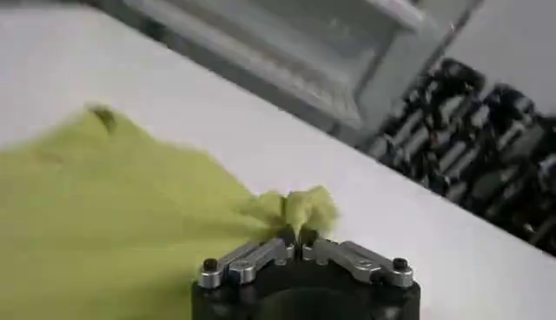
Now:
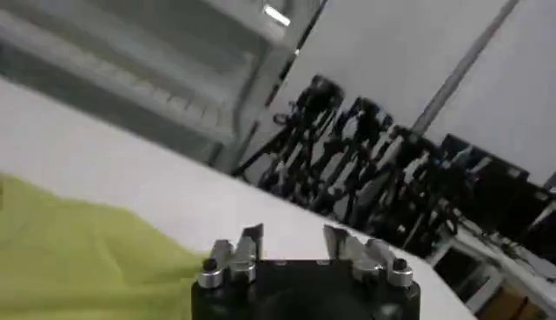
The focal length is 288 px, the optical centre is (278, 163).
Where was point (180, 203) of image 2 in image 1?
[370, 193]
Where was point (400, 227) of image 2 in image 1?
[526, 225]
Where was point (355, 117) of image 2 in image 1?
[488, 104]
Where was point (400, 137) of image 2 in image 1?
[537, 127]
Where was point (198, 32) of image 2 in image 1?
[328, 17]
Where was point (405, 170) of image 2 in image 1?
[541, 164]
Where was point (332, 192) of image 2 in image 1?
[447, 180]
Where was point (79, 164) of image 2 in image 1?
[304, 158]
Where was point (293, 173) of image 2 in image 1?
[414, 160]
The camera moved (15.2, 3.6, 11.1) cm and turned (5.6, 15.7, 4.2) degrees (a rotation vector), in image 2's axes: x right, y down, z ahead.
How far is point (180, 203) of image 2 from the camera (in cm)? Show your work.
Match in image 1: (370, 193)
Lens distortion: small
With the camera's turn undone = (370, 193) rotated by (-5.6, -15.7, -4.2) degrees = (292, 216)
Parallax in x = 292 - 180 = 112 px
Pixels from centre = 292 - 278 = 14 px
Depth = (focal length · move right - pixels from centre · move ahead) / parallax = (288 · 15.2 - 14 · 11.1) / 112 = (4377.6 - 155.4) / 112 = 4222.2 / 112 = 37.7 cm
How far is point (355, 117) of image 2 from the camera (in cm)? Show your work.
Match in image 1: (488, 104)
Lens distortion: small
With the camera's turn undone = (488, 104) rotated by (-5.6, -15.7, -4.2) degrees = (380, 129)
Parallax in x = 380 - 355 = 25 px
Pixels from centre = 380 - 278 = 102 px
Depth = (focal length · move right - pixels from centre · move ahead) / parallax = (288 · 15.2 - 102 · 11.1) / 25 = (4377.6 - 1132.2) / 25 = 3245.4 / 25 = 129.8 cm
